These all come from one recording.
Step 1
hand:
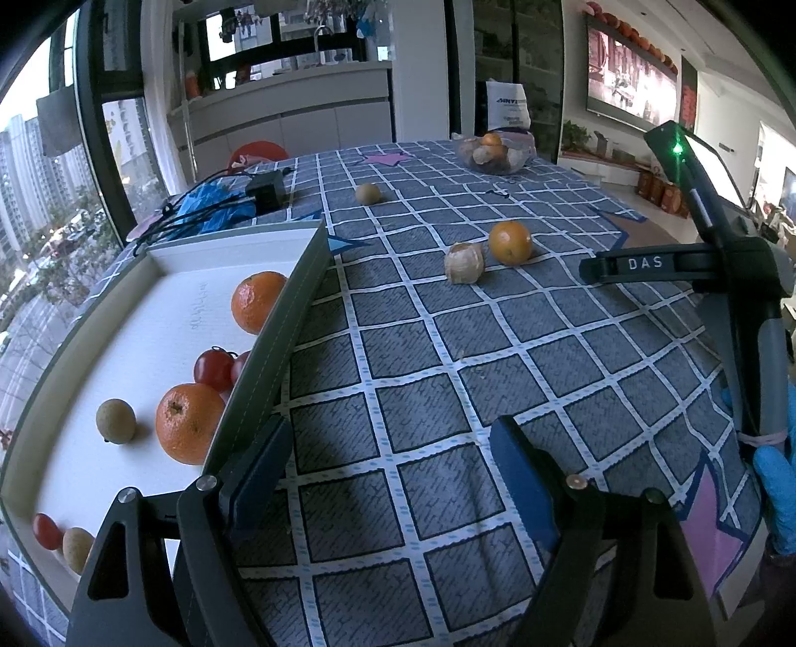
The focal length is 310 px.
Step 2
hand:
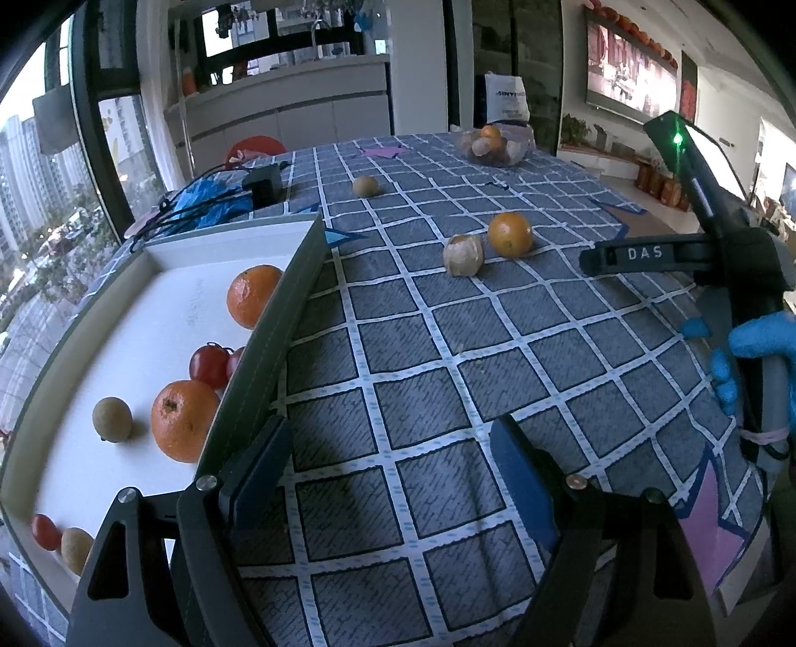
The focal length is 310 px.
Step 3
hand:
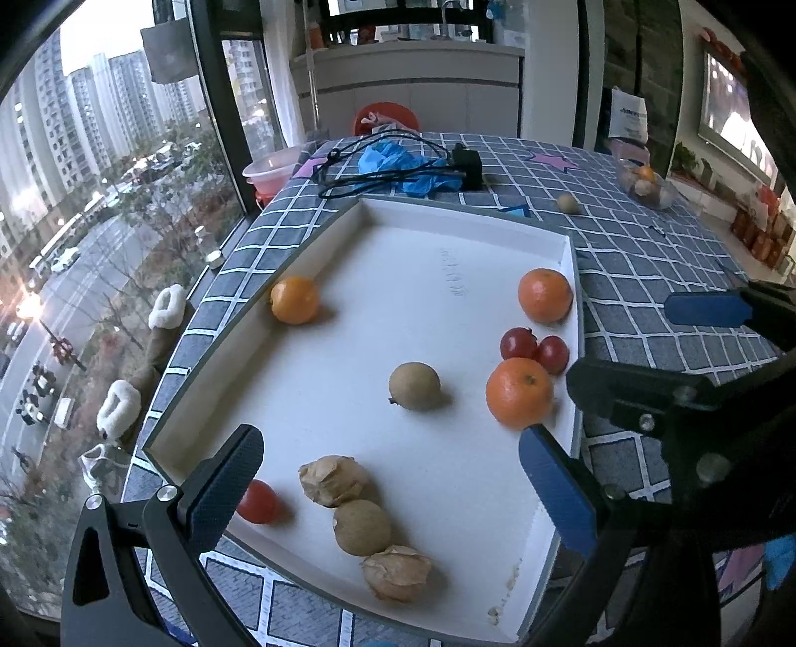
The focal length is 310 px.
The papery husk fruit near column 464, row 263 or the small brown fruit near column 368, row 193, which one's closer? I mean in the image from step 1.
That's the papery husk fruit.

